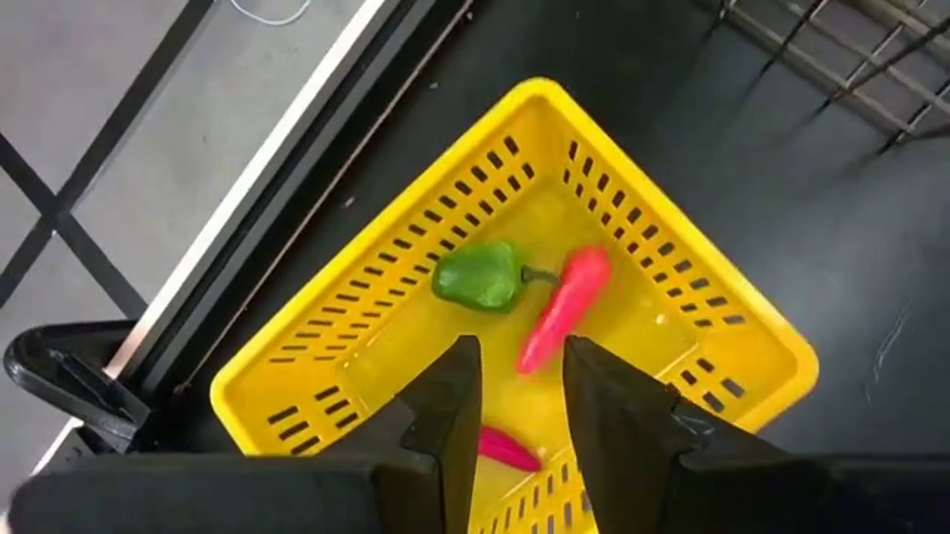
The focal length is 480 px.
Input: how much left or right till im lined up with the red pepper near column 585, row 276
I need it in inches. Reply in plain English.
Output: To be in line with the red pepper near column 585, row 276, the fingertips should slide 1.1 inches right.
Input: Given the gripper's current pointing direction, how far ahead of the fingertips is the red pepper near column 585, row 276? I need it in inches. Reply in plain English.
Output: The approach depth from the fingertips to the red pepper near column 585, row 276 is about 2.5 inches.
